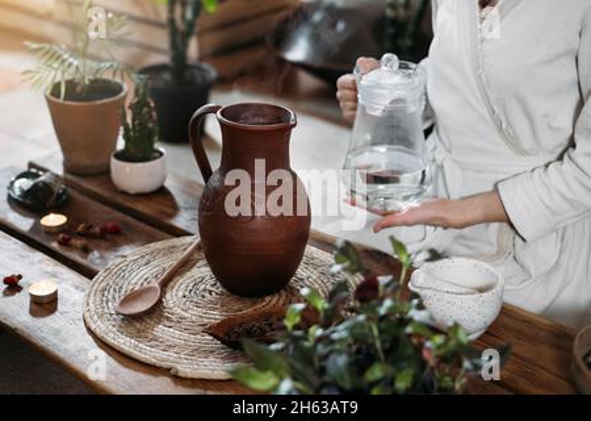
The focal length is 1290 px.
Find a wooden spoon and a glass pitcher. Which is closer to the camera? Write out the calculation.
Wooden spoon: at (153, 290), depth ≈ 175.1 cm
Glass pitcher: at (389, 137), depth ≈ 198.3 cm
Compare the depths: 175.1 < 198.3
Closer to the camera: wooden spoon
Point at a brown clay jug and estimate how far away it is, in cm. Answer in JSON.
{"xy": [251, 200], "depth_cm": 168.7}
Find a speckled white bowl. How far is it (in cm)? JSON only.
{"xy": [457, 294], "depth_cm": 163.3}
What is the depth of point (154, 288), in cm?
175.4
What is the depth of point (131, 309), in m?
1.709
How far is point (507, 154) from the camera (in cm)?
195.8
